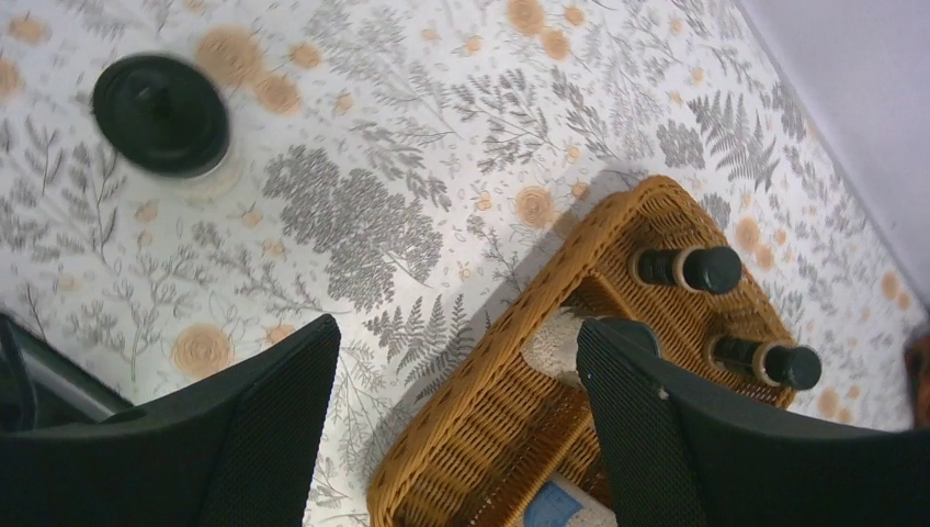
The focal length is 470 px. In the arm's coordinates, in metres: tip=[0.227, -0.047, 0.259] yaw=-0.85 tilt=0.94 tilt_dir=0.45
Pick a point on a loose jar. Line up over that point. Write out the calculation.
Loose jar: at (160, 116)
Where the gripper would land: (356, 296)
Offset right in the picture ≈ -0.115 m
Offset up in the picture ≈ 0.098 m
Picture right, in the arm's axes = (cos(yaw), sin(yaw)) = (cos(-0.85), sin(-0.85)) = (0.660, -0.751)
Picture up, in the arm's axes = (-sin(yaw), cos(yaw)) = (0.751, 0.660)
Move = offset right * picture right + offset up * picture up = -0.115 * (0.660, -0.751) + 0.098 * (0.751, 0.660) = (-0.002, 0.151) m
Goal = tip + move = (0.227, -0.047) + (-0.002, 0.151) = (0.225, 0.104) m
Length of the move = sqrt((-0.002)^2 + 0.151^2) = 0.151 m
Lined up already (within 0.02 m)? 0.151 >= 0.02, so no
